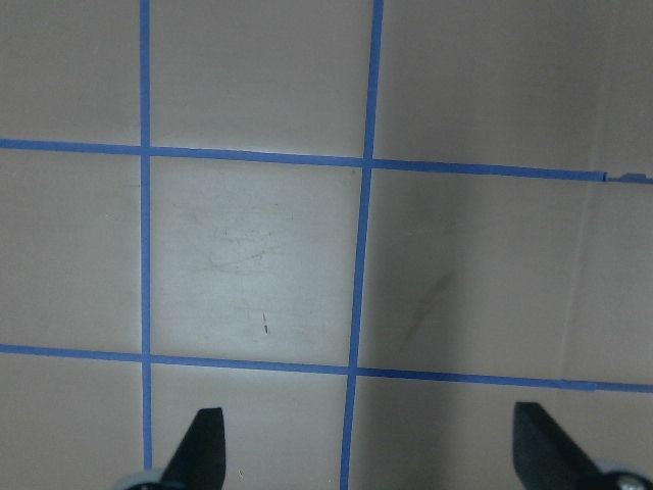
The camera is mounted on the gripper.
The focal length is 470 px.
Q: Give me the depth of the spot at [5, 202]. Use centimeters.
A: Looks like 52.2 cm.
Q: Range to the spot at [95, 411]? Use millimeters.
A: Approximately 564 mm.
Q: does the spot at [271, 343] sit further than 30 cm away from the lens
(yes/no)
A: yes
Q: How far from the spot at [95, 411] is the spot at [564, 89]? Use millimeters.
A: About 639 mm apart.
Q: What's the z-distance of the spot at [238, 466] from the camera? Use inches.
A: About 22.5 in.
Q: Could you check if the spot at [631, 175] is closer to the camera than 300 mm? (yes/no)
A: no
